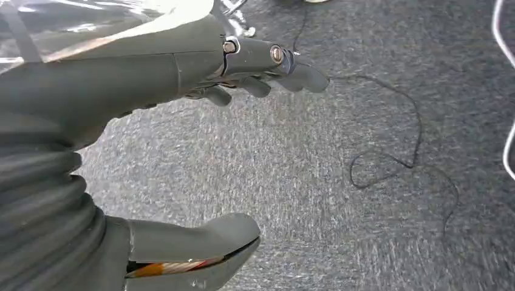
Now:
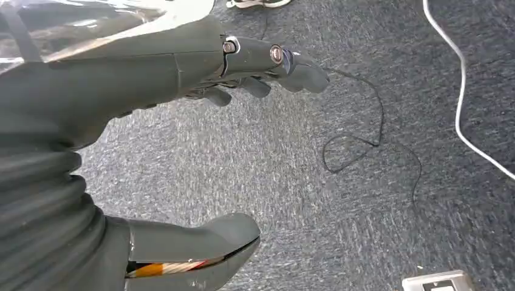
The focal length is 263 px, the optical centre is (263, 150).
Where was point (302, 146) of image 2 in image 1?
[328, 155]
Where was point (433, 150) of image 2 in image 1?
[474, 180]
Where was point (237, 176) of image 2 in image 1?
[256, 177]
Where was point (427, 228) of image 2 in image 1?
[456, 264]
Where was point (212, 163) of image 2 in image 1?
[232, 159]
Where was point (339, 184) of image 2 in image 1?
[363, 201]
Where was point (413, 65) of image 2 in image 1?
[461, 83]
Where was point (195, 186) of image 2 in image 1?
[212, 181]
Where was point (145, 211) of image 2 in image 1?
[159, 199]
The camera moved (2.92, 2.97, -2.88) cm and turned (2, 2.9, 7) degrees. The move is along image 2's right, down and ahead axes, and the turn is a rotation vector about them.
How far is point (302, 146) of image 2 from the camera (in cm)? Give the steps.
Same point in image 1: (328, 155)
Lens distortion: small
Corrected for the turn = (328, 155) rotated by (-2, -2.9, -7) degrees = (315, 157)
Parallax in x = 315 - 302 = 13 px
Pixels from centre = 315 - 263 = 52 px
Depth = (focal length × move right - pixels from centre × move ahead) / parallax = (263 × 2.92 - 52 × (-2.88)) / 13 = (767.96 - (-149.76)) / 13 = 917.72 / 13 = 70.6 cm
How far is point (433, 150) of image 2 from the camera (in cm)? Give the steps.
Same point in image 1: (474, 180)
Lens distortion: small
Corrected for the turn = (474, 180) rotated by (-2, -2.9, -7) degrees = (456, 164)
Parallax in x = 456 - 433 = 23 px
Pixels from centre = 456 - 263 = 193 px
Depth = (focal length × move right - pixels from centre × move ahead) / parallax = (263 × 2.92 - 193 × (-2.88)) / 23 = (767.96 - (-555.84)) / 23 = 1323.8 / 23 = 57.6 cm
